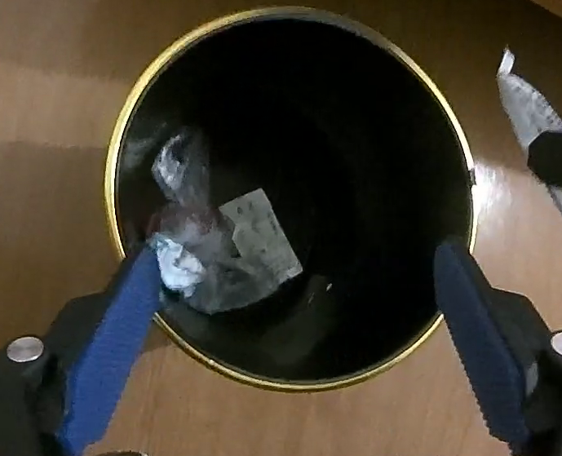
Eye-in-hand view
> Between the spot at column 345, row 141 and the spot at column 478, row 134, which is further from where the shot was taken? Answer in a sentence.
Measured from the camera, the farther of the spot at column 478, row 134 and the spot at column 345, row 141 is the spot at column 478, row 134.
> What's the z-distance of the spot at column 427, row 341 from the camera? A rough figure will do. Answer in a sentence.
Measured from the camera, the spot at column 427, row 341 is 61 cm away.
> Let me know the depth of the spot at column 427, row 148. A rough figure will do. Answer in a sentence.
The estimated depth of the spot at column 427, row 148 from the camera is 37 cm.
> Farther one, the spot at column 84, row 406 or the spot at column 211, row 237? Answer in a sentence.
Comparing the spot at column 84, row 406 with the spot at column 211, row 237, the object at greater depth is the spot at column 211, row 237.
